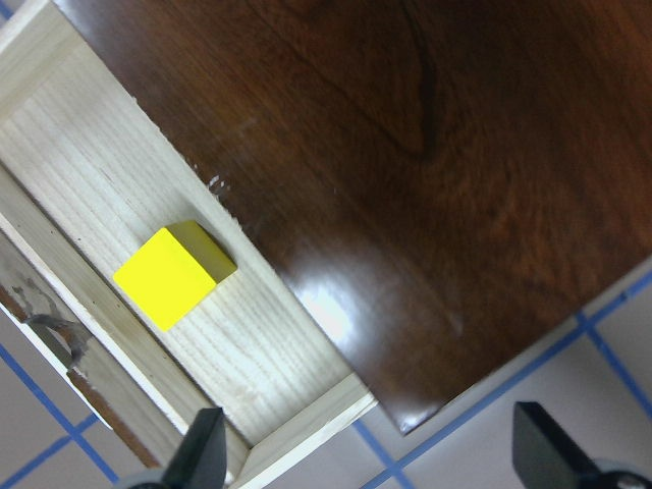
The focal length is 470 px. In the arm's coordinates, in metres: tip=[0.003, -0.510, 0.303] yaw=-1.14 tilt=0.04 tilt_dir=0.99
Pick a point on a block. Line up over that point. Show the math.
Block: pixel (179, 265)
Going straight down, the gripper lands at: (357, 337)
Error right in the picture ≈ -0.110 m
Error up in the picture ≈ 0.037 m
Picture right, in the arm's axes = (cos(yaw), sin(yaw)) = (cos(-1.14), sin(-1.14)) = (0.418, -0.909)
Picture up, in the arm's axes = (-sin(yaw), cos(yaw)) = (0.909, 0.418)
Move = error right × picture right + error up × picture up = -0.110 × (0.418, -0.909) + 0.037 × (0.909, 0.418) = (-0.012, 0.115) m
New position = tip + move = (0.003, -0.510) + (-0.012, 0.115) = (-0.009, -0.395) m
Length of the move = √((-0.012)² + 0.115²) = 0.116 m
Lined up before moving (within 0.02 m)? 0.116 ≥ 0.02, so no
